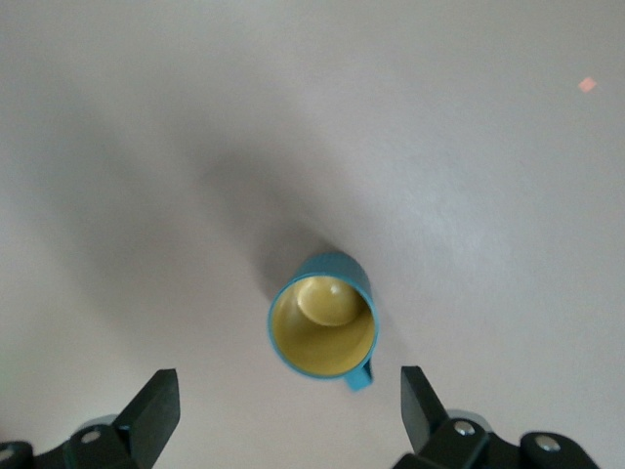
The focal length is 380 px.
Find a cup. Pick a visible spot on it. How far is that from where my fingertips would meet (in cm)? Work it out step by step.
Where the fingertips would meet: at (290, 373), depth ≈ 16.4 cm
Cup: at (322, 328), depth ≈ 33.8 cm
Forward = object depth - fingertip depth = 33.8 - 16.4 = 17.4 cm
Right of the fingertips ≈ 1.8 cm
Down from the fingertips ≈ 2.3 cm
Distance = √(forward² + right² + down²) = √(17.4² + 1.8² + 2.3²) = 17.6 cm
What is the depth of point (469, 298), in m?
0.340
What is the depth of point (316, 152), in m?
0.339
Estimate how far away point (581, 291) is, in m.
0.327
